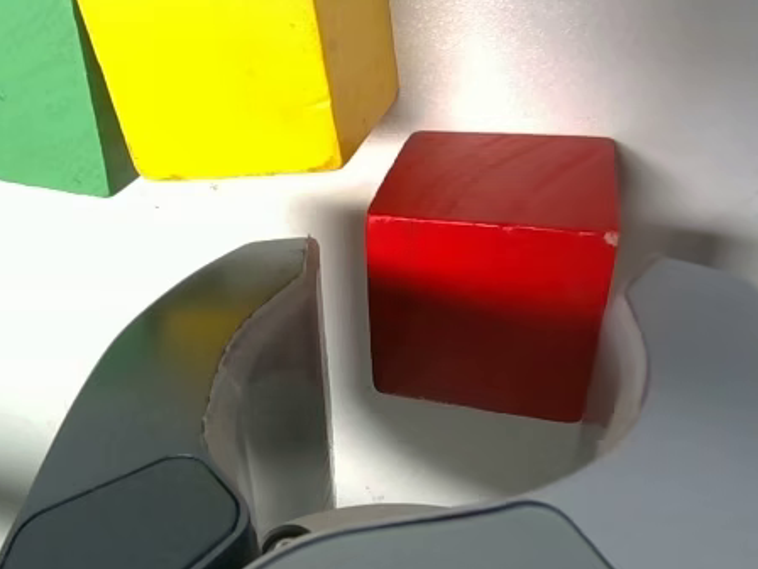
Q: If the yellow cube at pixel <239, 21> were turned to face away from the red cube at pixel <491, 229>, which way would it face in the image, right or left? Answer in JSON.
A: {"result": "left"}
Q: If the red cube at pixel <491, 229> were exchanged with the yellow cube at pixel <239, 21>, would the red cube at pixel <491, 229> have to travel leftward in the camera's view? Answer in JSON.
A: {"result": "yes"}
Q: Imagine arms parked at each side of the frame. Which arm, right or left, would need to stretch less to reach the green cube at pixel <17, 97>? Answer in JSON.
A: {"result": "left"}
